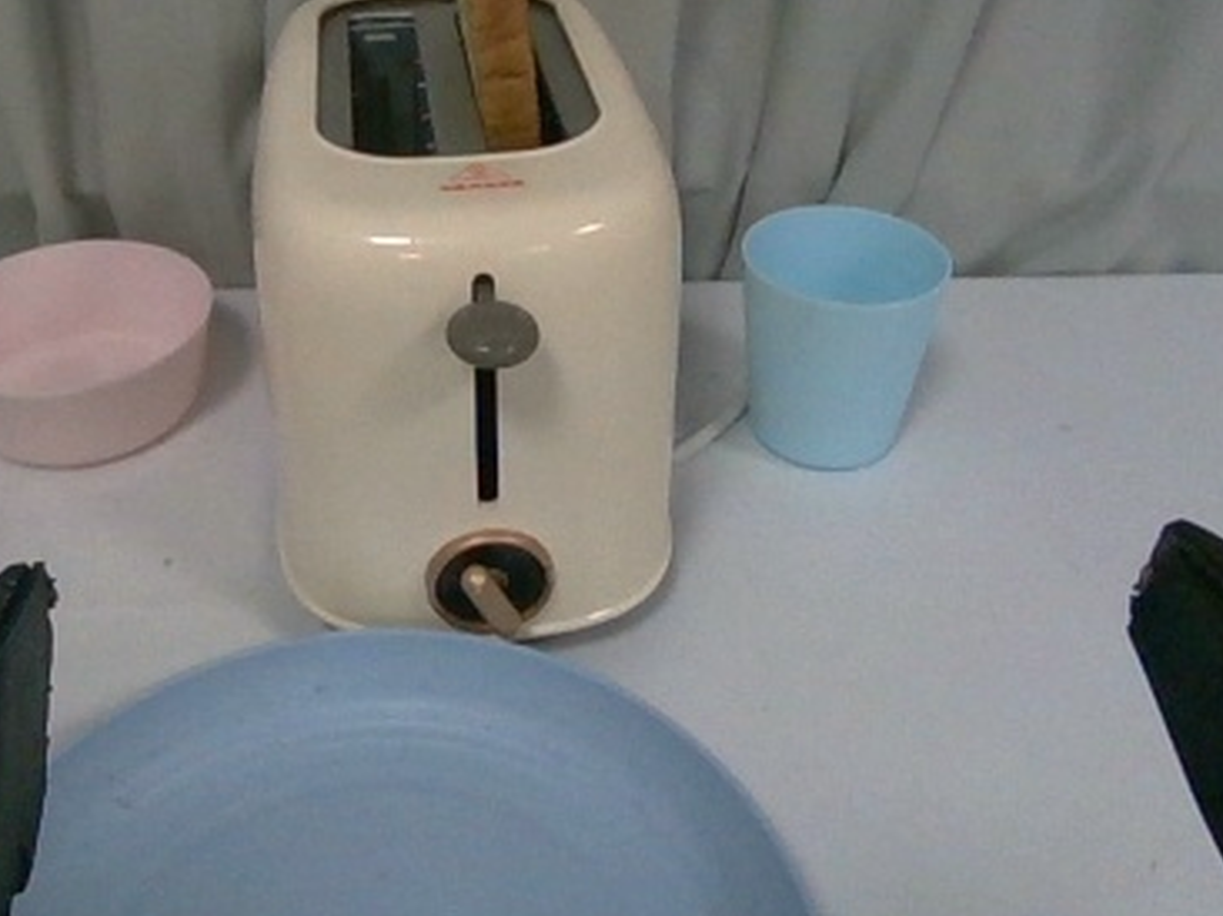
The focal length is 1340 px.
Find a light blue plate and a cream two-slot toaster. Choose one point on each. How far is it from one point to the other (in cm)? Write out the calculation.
Light blue plate: pixel (399, 844), depth: about 37.7 cm
Cream two-slot toaster: pixel (466, 299), depth: about 36.8 cm
Offset across the image: about 15.6 cm
Depth offset = 37.7 - 36.8 = 0.9 cm
Distance = sqrt(offset across the image^2 + depth offset^2) = sqrt(15.6^2 + 0.9^2) = 15.6 cm
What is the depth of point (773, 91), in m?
0.578
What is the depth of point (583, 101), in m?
0.443
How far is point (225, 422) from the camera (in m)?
0.562
